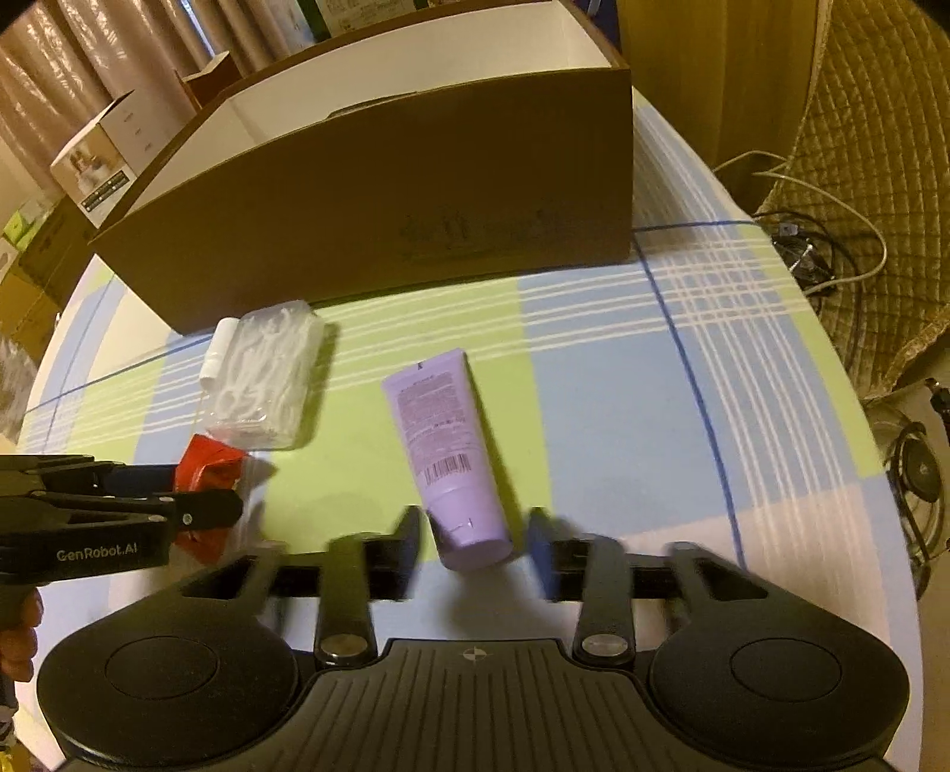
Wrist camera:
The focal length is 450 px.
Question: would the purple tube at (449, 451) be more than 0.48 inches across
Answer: Yes

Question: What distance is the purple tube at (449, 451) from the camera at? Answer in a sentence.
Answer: In this image, the depth of the purple tube at (449, 451) is roughly 16.0 centimetres.

